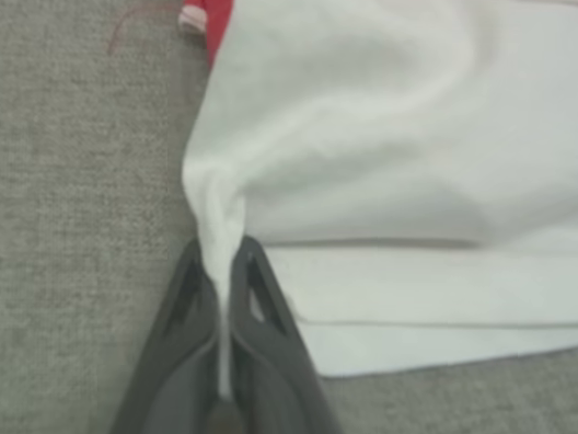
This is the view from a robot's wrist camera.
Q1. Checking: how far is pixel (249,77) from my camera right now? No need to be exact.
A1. Estimated at 4 inches.

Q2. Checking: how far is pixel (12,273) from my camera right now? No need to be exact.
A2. Estimated at 3 inches.

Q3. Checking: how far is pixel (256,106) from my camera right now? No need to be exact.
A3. Estimated at 4 inches.

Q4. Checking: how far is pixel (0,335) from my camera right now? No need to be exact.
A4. Estimated at 3 inches.

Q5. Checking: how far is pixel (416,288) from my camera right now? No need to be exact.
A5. Estimated at 4 inches.

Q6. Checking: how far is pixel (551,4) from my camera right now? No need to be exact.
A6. Estimated at 5 inches.

